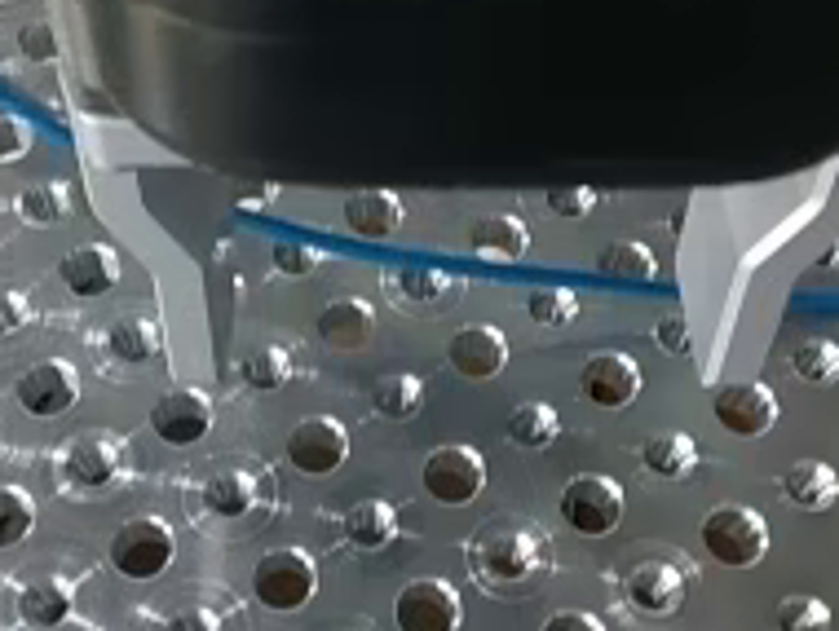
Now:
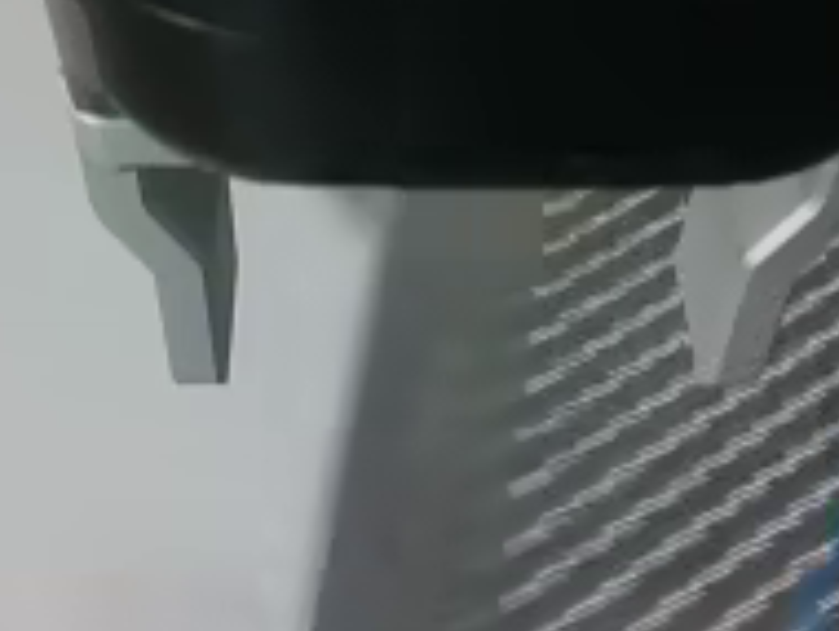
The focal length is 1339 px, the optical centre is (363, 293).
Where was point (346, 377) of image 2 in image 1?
out of view
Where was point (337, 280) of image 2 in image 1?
out of view
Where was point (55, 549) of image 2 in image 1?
out of view
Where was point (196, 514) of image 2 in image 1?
out of view
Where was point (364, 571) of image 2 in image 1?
out of view
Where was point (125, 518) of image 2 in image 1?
out of view
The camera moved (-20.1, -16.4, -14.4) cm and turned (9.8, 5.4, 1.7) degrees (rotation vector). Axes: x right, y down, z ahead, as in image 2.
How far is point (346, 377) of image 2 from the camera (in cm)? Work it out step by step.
Same point in image 1: out of view, so can't triangulate
Depth by eye ≈ 45.5 cm
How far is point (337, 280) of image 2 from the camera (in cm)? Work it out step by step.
Same point in image 1: out of view, so can't triangulate
Depth by eye ≈ 48.2 cm
